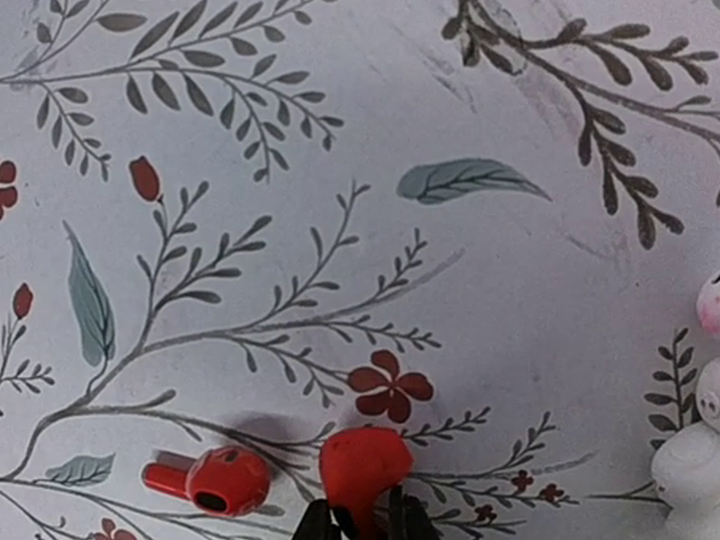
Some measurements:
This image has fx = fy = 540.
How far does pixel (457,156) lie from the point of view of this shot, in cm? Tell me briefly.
Pixel (457,156) sits about 8.8 cm away.
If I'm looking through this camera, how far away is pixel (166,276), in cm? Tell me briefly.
The camera is 10.4 cm from pixel (166,276).
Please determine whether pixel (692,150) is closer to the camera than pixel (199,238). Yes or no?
Yes.
